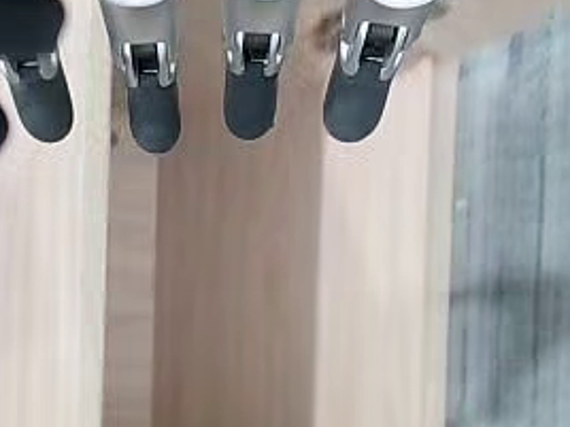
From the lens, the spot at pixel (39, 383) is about 13.6 in away.
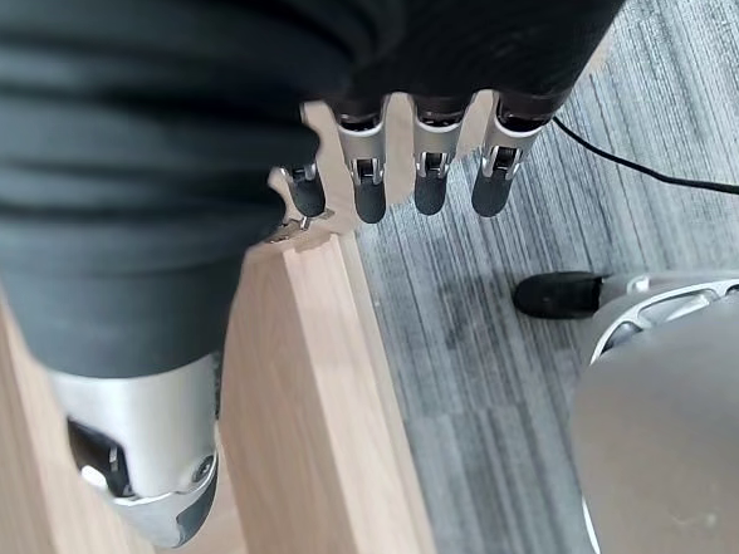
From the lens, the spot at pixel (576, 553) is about 22.5 in away.
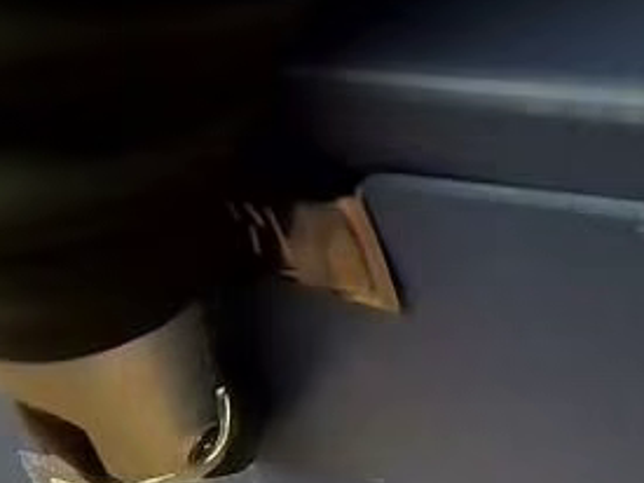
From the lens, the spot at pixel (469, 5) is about 2.9 in away.
